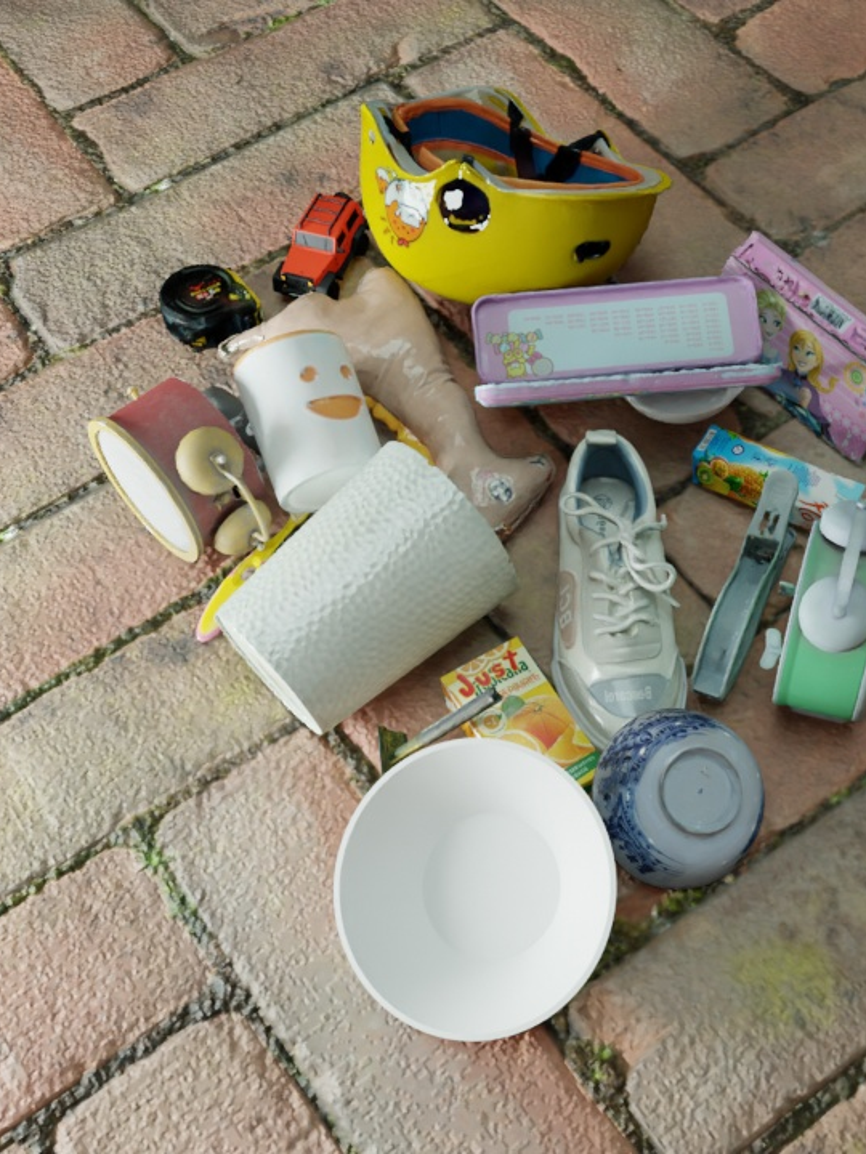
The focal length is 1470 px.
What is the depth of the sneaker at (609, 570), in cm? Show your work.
Edge pixels: (591, 431), (622, 727)
Real span parallel to the image plane ≈ 20.0 cm
Span in pixels = sqrt((622 - 591)^2 + (727 - 431)^2) = 298 px
Depth = focal length * real span / span in pixels = 1470 * 20.0 / 298 = 98.7 cm
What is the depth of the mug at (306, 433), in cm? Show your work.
Edge pixels: (268, 339), (329, 499)
Real span parallel to the image plane ≈ 12.1 cm
Span in pixels = sqrt((329 - 268)^2 + (499 - 339)^2) = 171 px
Depth = focal length * real span / span in pixels = 1470 * 12.1 / 171 = 104.0 cm
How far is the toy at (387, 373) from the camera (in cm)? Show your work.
Edge pixels: (287, 304), (552, 481)
Real span parallel to the image plane ≈ 23.7 cm
Span in pixels = sqrt((552 - 287)^2 + (481 - 304)^2) = 319 px
Depth = focal length * real span / span in pixels = 1470 * 23.7 / 319 = 109.2 cm
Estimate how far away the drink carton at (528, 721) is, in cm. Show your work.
Edge pixels: (491, 649), (585, 786)
Real span parallel to the image plane ≈ 10.8 cm
Span in pixels = sqrt((585 - 491)^2 + (786 - 649)^2) = 166 px
Depth = focal length * real span / span in pixels = 1470 * 10.8 / 166 = 95.6 cm
